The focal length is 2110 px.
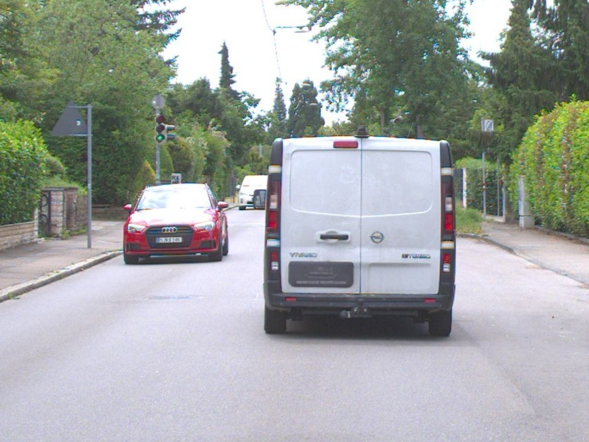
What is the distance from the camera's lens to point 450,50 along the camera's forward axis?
188 ft

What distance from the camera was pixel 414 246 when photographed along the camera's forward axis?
19485 millimetres

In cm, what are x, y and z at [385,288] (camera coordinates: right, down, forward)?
(84, 62, 1949)

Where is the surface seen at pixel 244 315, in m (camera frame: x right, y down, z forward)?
(-0.58, 1.09, 24.62)

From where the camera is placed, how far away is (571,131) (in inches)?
2042

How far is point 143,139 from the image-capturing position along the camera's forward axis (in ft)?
220

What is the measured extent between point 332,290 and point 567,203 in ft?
107

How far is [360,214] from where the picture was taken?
64.0 feet

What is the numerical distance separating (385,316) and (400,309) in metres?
0.16

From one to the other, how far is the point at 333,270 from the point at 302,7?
47.5 m

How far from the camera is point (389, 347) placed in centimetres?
1980

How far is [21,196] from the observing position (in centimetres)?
3890

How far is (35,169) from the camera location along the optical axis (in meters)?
39.5

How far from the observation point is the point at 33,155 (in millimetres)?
39066

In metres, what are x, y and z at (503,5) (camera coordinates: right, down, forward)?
(5.87, -6.02, 59.14)
